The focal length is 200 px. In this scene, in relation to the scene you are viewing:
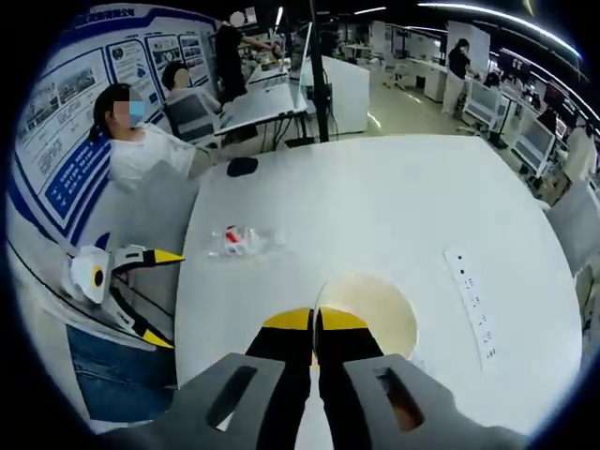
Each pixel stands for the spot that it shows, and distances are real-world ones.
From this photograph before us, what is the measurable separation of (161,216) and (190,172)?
1.509 ft

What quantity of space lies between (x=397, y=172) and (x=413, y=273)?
0.289 meters

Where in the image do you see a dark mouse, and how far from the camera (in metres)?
(242, 167), 0.549 metres

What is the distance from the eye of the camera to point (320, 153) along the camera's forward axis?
0.578 m

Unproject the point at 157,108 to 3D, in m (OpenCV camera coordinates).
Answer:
(-1.849, -1.332, 1.555)

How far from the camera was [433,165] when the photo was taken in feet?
1.672

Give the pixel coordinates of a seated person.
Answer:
[141,155]

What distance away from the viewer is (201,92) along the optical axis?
1.132 meters

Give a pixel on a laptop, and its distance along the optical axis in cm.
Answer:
(192,114), 130.0 cm

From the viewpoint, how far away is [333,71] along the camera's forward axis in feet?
5.139

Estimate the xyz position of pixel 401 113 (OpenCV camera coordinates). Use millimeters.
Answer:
(1404, -1614, 2505)

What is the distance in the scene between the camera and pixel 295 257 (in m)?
0.373

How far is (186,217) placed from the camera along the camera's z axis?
18.42 inches

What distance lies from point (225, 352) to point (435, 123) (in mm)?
3350

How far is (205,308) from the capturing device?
0.314 m

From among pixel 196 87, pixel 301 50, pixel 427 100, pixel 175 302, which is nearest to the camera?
pixel 175 302

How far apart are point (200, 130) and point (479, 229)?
6.443 ft

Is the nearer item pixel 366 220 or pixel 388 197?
pixel 366 220

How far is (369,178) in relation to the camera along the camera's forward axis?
49.0 centimetres

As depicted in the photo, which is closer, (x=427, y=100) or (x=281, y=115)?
(x=281, y=115)

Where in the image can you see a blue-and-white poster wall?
[70,104]
